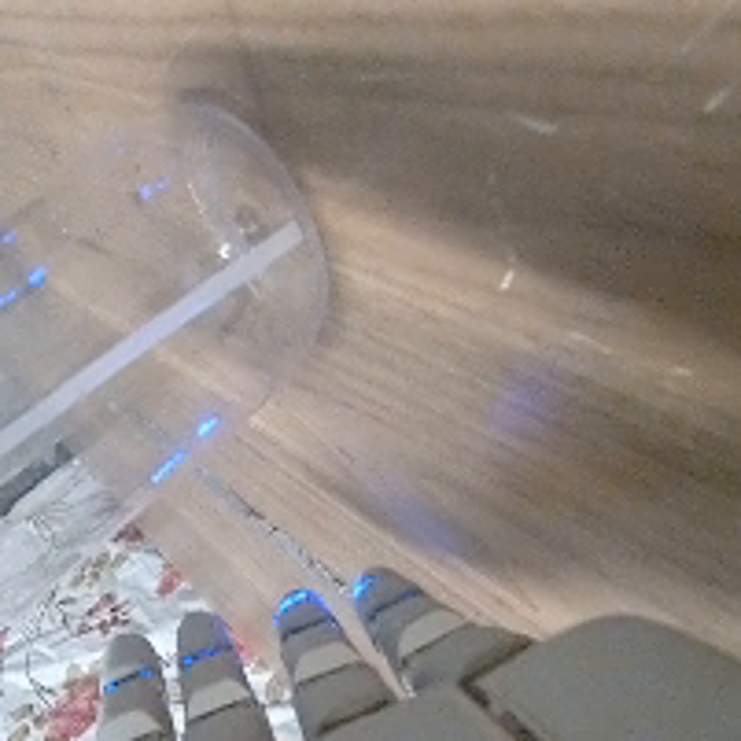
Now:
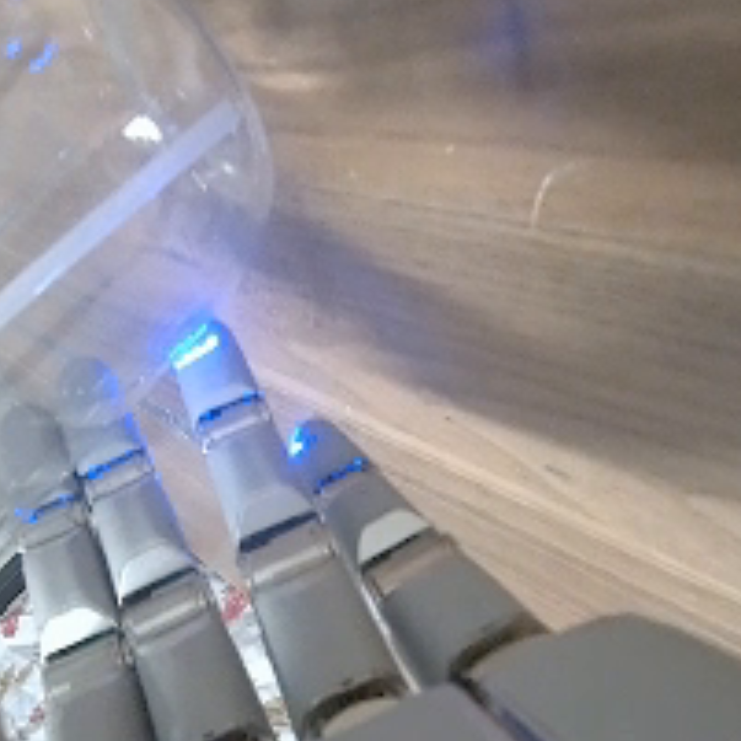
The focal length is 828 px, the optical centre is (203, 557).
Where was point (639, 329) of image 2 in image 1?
[360, 333]
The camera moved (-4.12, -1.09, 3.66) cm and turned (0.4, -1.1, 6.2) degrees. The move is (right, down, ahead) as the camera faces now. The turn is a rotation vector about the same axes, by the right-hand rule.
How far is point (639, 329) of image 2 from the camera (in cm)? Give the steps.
Same point in image 1: (360, 333)
Lens distortion: small, but non-square pixels can throw off triangulation
Depth by eye ≈ 13.8 cm
